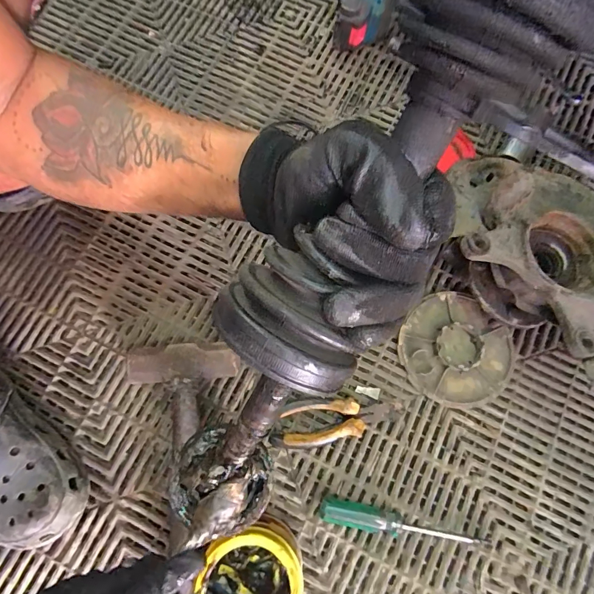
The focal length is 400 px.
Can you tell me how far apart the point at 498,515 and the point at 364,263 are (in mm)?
414

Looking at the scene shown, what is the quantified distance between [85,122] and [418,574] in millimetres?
517

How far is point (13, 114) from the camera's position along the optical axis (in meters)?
0.250

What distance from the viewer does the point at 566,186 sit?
46.3cm

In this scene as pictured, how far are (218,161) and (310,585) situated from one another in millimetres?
446

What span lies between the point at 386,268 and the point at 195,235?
0.394 m

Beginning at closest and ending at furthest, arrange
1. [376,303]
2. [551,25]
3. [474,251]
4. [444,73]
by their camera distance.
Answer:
[551,25]
[444,73]
[376,303]
[474,251]

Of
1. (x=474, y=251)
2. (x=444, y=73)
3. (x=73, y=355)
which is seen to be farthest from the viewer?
(x=73, y=355)

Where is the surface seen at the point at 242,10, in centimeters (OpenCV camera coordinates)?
(-8.4, -44.1, 61.0)

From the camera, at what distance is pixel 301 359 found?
19.2 centimetres

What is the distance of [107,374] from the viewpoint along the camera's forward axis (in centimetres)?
48.5

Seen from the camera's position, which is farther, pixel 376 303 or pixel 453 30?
pixel 376 303

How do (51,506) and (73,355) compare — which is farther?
(73,355)

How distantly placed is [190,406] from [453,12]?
1.357ft

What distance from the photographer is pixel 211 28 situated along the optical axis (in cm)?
60.6

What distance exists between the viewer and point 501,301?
0.453 m

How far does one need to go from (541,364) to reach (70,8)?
0.836 meters

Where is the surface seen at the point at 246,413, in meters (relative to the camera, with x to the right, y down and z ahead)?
(-0.036, 0.083, 0.282)

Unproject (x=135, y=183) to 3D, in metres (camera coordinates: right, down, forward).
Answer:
(-0.106, -0.075, 0.261)

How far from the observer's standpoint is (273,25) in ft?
1.983

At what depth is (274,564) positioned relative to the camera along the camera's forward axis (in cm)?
43.0

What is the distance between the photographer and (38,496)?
0.406 metres
